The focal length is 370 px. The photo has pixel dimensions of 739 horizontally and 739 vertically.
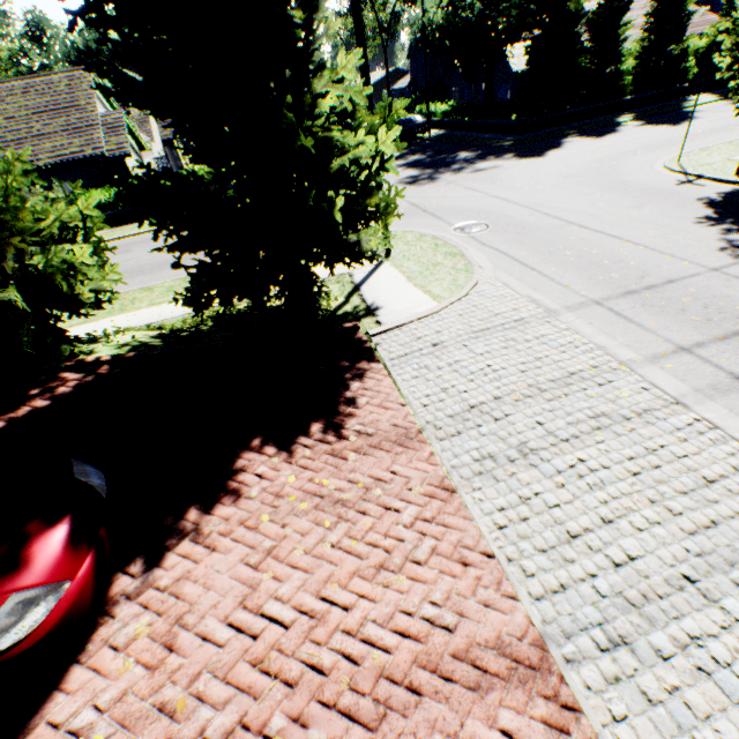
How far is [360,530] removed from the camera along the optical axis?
4047 millimetres

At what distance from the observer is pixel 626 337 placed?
244 inches

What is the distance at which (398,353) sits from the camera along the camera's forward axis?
6898 mm

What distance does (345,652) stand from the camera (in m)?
3.13

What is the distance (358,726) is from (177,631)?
1736 millimetres

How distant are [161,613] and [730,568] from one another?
5180mm

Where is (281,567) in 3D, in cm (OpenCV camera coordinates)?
(-89, 199, 372)

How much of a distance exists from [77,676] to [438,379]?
5242 millimetres

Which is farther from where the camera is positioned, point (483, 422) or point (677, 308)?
point (677, 308)

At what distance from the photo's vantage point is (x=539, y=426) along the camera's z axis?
16.3 feet

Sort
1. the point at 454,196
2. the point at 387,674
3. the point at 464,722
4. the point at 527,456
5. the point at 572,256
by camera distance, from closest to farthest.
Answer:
the point at 464,722 → the point at 387,674 → the point at 527,456 → the point at 572,256 → the point at 454,196

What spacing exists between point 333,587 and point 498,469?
236cm

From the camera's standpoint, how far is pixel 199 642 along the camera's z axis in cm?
320

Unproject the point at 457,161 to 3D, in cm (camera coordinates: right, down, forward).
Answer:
(502, -1185, 2100)

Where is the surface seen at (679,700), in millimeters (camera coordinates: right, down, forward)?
(2316, 2471, 2760)

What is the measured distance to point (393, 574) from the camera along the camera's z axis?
3658mm

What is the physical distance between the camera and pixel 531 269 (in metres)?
8.78

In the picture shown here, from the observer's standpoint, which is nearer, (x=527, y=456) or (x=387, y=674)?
(x=387, y=674)

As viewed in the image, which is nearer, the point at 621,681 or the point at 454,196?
the point at 621,681

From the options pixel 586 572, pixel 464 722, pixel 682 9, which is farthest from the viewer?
pixel 682 9

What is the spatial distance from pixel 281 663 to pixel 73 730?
152 centimetres

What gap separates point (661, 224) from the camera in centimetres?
970

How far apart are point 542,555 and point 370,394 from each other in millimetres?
3233
